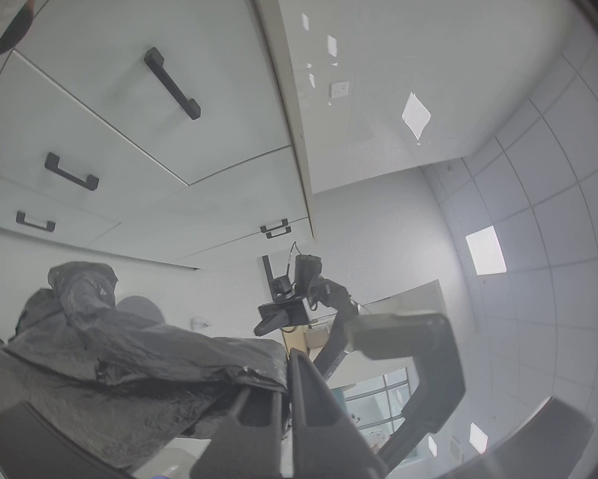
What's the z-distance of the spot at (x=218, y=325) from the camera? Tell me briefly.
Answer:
It's roughly 1.18 m from the lens.
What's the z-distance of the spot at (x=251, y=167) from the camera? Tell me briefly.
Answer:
It's roughly 0.37 m from the lens.
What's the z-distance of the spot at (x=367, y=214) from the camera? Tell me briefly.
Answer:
It's roughly 2.62 m from the lens.
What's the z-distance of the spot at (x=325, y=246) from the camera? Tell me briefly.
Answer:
It's roughly 2.59 m from the lens.
